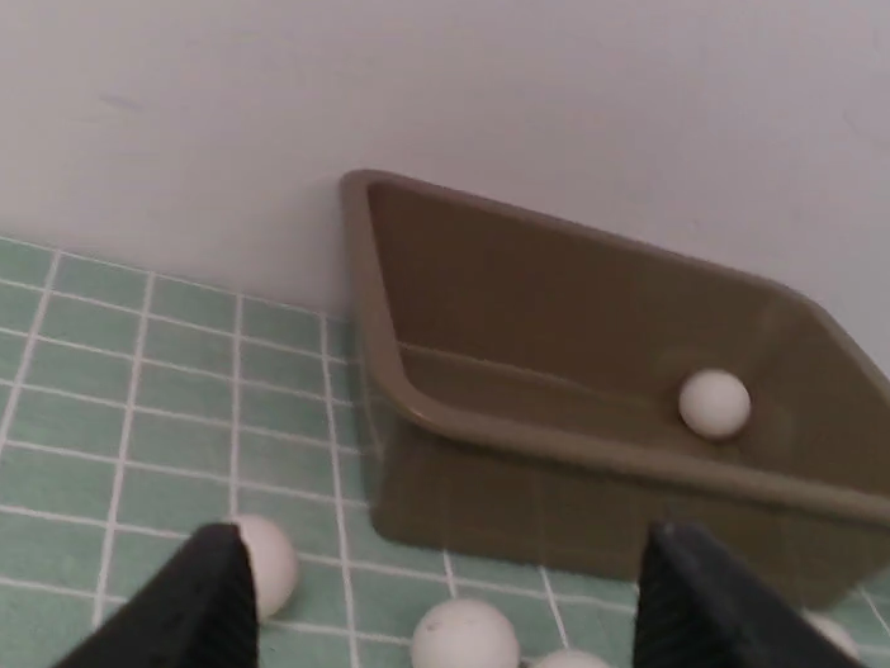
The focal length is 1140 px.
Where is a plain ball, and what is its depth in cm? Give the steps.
Location: (465, 645)
Edges: (411, 654), (519, 654)
Apparent size = 519 - 411 = 108 px
Actual size: about 4.0 cm
Depth = focal length * actual size / apparent size = 1140 * 4.0 / 108 = 42.2 cm
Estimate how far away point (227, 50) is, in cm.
56.7
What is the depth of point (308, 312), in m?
0.645
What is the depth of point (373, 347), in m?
0.457
